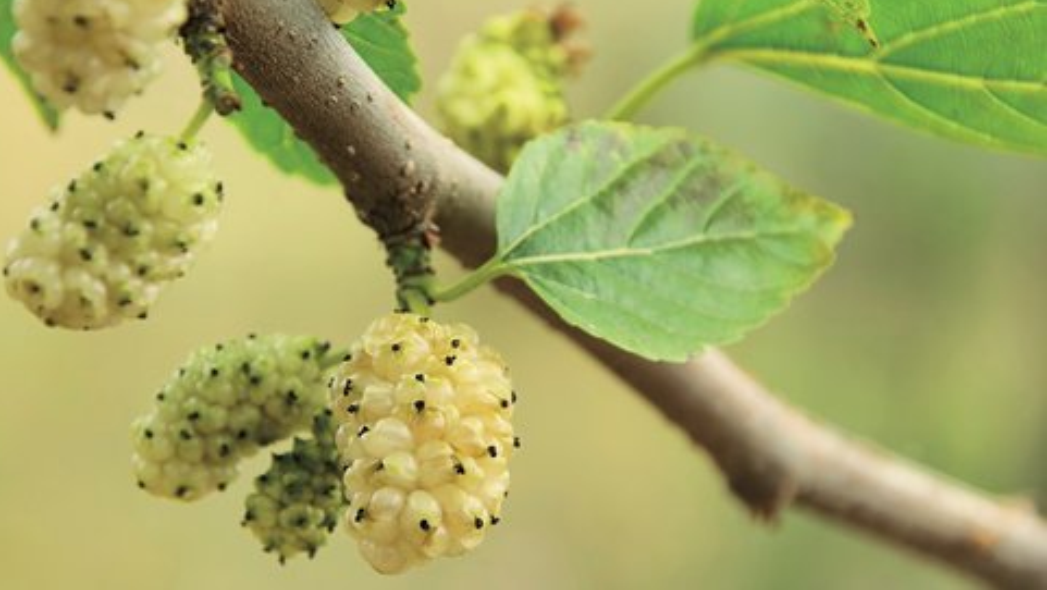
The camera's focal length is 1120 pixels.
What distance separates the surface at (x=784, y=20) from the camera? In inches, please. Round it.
6 inches.
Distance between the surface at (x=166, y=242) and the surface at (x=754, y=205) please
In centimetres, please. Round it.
6 centimetres.
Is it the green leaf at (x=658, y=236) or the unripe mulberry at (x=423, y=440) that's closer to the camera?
The unripe mulberry.
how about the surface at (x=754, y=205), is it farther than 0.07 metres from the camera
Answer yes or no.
Yes.
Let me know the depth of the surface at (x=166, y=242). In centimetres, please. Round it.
9 centimetres.
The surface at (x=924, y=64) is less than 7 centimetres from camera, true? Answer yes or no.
No.
